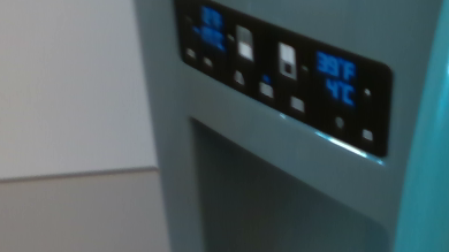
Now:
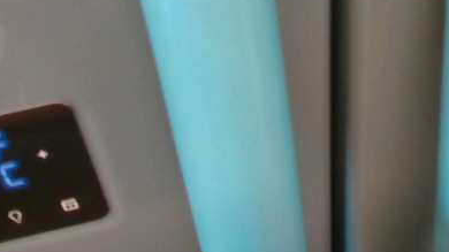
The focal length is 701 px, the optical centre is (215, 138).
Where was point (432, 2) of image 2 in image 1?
out of view
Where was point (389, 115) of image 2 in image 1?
out of view
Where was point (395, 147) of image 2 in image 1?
out of view
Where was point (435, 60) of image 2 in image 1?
out of view
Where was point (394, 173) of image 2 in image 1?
out of view
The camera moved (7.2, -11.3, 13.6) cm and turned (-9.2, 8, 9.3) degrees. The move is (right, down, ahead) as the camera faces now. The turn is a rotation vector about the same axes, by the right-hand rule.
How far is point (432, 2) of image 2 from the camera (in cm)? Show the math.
Same point in image 1: out of view, so can't triangulate
Depth ≈ 13.1 cm
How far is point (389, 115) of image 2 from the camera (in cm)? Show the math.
Same point in image 1: out of view, so can't triangulate
Depth ≈ 14.3 cm
